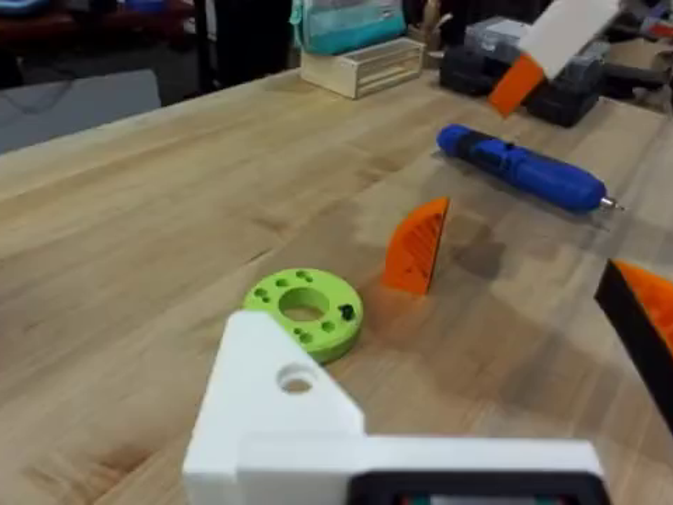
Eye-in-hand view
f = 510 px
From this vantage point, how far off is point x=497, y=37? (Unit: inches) ~30.7 inches
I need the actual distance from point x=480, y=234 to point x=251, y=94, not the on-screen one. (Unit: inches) ~16.5 inches
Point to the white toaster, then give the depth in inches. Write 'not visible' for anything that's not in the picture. not visible
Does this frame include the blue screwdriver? yes
